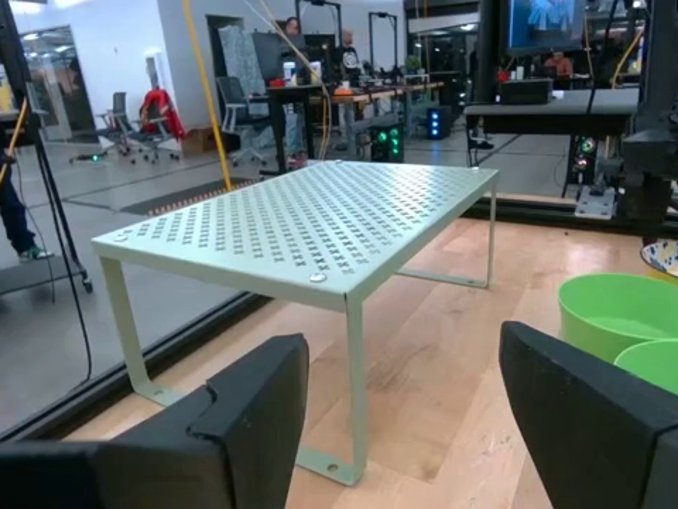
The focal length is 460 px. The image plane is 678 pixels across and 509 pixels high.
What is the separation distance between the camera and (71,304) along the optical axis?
2.61 metres

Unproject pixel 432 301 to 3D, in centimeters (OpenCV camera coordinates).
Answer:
(10.5, 5.3, 50.7)

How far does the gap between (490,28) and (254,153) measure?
452.2cm

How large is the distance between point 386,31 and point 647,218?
15.255ft

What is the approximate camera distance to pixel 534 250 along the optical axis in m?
0.62

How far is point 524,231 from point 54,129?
17.639 feet

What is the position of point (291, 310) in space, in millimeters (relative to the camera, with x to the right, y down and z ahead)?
(-52, 62, 513)

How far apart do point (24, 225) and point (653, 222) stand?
3.37 m

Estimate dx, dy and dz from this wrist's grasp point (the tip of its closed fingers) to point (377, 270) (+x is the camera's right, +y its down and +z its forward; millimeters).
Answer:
(7, -11, 148)

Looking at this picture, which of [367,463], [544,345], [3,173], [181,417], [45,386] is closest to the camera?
[181,417]

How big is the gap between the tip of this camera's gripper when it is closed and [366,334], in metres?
0.35

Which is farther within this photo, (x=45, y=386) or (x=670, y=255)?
(x=45, y=386)

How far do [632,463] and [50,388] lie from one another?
2268 millimetres

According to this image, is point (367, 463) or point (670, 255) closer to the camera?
point (367, 463)

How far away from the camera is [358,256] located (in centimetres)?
27.7

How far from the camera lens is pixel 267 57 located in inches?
173.34

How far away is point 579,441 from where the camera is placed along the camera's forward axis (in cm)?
7.2

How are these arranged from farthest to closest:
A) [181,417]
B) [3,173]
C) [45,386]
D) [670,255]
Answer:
[3,173] → [45,386] → [670,255] → [181,417]

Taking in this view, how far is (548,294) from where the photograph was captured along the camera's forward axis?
504 millimetres

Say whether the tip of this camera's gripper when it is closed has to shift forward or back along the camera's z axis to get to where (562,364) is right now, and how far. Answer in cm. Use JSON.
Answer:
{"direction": "back", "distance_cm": 3.0}

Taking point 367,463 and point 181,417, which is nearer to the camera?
point 181,417

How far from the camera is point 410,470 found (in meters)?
0.29

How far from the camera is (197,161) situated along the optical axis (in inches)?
219.34

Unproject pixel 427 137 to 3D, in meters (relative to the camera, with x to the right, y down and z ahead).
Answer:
(1.017, -1.337, 5.223)

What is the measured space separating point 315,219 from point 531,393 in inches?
10.90

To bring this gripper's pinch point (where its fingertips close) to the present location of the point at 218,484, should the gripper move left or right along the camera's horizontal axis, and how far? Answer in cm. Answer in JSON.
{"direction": "left", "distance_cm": 3.0}

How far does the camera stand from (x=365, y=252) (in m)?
0.28
